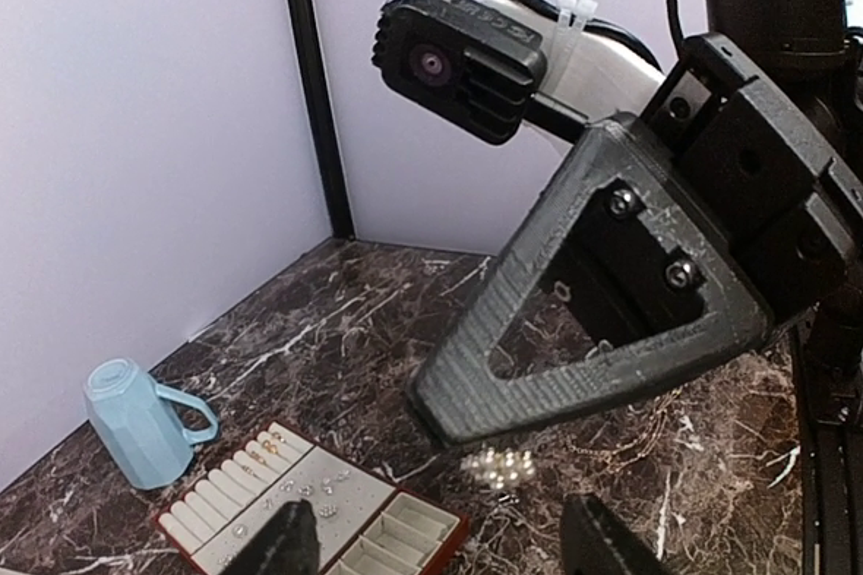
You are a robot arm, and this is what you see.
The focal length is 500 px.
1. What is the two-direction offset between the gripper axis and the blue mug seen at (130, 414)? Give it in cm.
Left: 26.1 centimetres, down: 18.6 centimetres.
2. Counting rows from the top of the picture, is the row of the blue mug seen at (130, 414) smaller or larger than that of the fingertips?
Smaller.
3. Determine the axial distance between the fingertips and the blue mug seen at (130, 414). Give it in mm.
215 millimetres.
